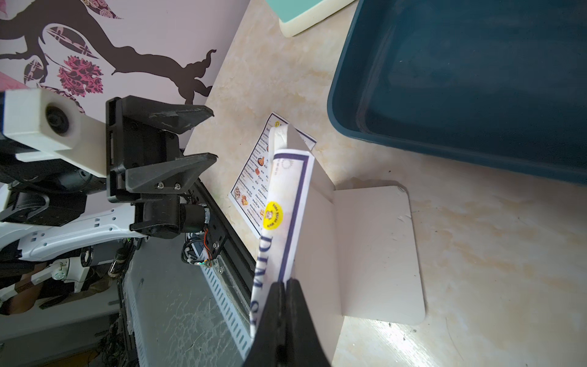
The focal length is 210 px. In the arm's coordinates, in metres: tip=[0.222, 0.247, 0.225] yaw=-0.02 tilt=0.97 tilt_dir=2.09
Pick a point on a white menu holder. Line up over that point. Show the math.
White menu holder: at (367, 291)
Where the gripper would land: (287, 293)
Offset right in the picture ≈ -0.032 m, ignoring height (the point only appears right of the landing spot because of the viewpoint)
Offset up in the picture ≈ -0.030 m
Picture right, in the arm's axes = (cos(yaw), sin(yaw)) = (cos(-0.02), sin(-0.02)) = (1.000, -0.020)
Picture up, in the arm's axes = (-sin(yaw), cos(yaw)) = (0.020, 1.000)
Move = offset right × picture right + offset up × picture up = -0.032 × (1.000, -0.020) + (-0.030) × (0.020, 1.000) = (-0.033, -0.029) m
Target = tip + move = (0.222, 0.247) + (-0.033, -0.029) = (0.189, 0.218) m
Length of the move = √((-0.033)² + (-0.029)²) = 0.044 m
Lined up to begin with (within 0.02 m)? 0.044 ≥ 0.02, so no
